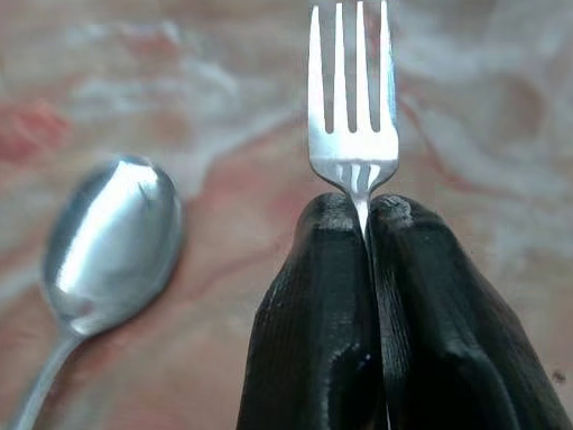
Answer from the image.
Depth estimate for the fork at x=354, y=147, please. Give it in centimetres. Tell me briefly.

Roughly 10.7cm from the viewpoint.

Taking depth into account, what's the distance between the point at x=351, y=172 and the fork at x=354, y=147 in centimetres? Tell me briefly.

About 0.8cm, straight-line.

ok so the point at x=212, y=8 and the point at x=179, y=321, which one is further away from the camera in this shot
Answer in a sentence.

The point at x=212, y=8 lies farther out.

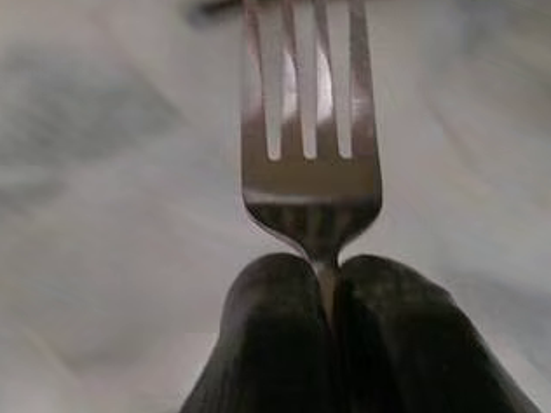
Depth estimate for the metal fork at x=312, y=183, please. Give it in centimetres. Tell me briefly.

Roughly 11.0cm from the viewpoint.

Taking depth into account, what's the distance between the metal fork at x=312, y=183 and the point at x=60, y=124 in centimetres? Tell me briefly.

About 63.1cm, straight-line.

